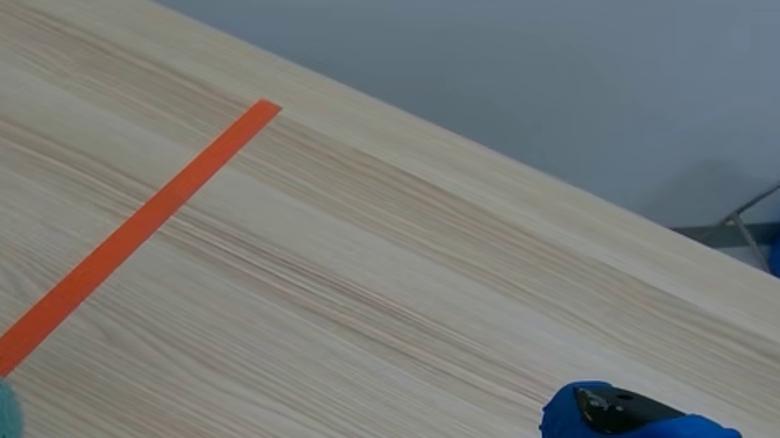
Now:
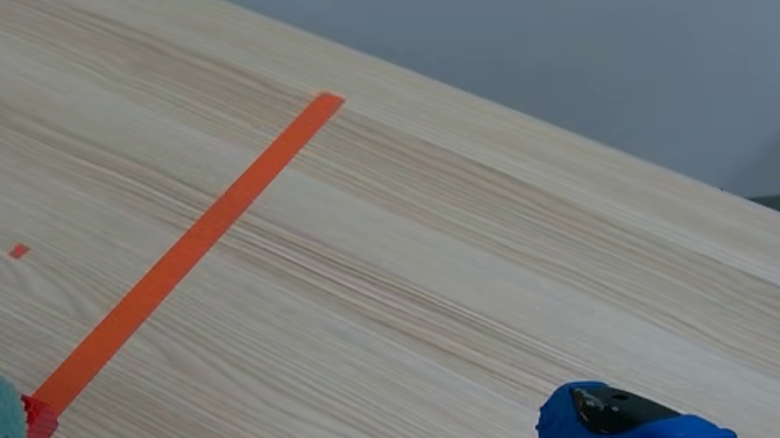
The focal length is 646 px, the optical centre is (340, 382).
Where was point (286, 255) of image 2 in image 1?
[222, 245]
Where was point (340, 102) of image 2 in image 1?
[278, 109]
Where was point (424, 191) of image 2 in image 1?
[353, 194]
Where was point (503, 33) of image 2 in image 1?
[436, 62]
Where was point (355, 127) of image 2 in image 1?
[292, 133]
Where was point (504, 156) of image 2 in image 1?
[428, 167]
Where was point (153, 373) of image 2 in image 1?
[91, 348]
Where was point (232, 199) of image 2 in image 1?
[172, 192]
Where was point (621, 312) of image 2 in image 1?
[528, 309]
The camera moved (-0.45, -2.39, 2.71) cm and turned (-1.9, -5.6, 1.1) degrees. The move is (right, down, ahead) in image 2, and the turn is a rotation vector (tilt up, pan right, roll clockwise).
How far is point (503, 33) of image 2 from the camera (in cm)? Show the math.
In image 1: (436, 62)
Lens distortion: small
Without the rotation = (436, 62) rotated by (1.9, 5.6, -1.1) degrees = (497, 26)
Shift in y = 26 - 33 = -7 px, too small to triangulate
Estimated depth ≈ 110.0 cm
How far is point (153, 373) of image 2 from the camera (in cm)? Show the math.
In image 1: (91, 348)
Lens distortion: small
Without the rotation = (91, 348) rotated by (1.9, 5.6, -1.1) degrees = (160, 332)
Shift in y = 332 - 373 = -41 px
Pixels from centre = 332 - 382 = -50 px
Depth = (focal length × move down - pixels from centre × move ahead) / shift = (646 × (-2.39) - (-50) × 2.71) / (-41) = (-1543.94 - (-135.5)) / (-41) = -1408.44 / (-41) = 34.4 cm
